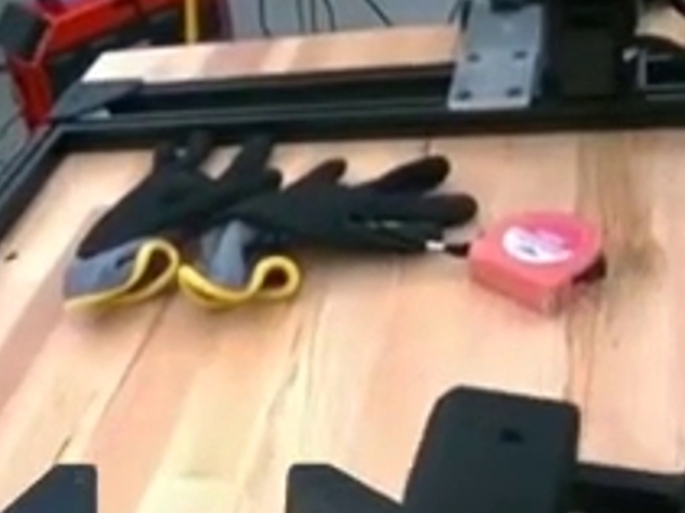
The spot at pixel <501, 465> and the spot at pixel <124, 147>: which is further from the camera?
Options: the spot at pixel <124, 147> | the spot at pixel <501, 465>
the spot at pixel <124, 147>
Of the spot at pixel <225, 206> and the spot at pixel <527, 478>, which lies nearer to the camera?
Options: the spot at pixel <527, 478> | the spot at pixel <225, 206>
the spot at pixel <527, 478>
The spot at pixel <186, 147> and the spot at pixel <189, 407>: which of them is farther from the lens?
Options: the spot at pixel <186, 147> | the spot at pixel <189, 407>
the spot at pixel <186, 147>
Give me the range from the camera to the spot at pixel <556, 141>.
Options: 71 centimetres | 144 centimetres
71 centimetres
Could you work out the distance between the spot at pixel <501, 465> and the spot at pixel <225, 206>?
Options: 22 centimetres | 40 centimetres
40 centimetres
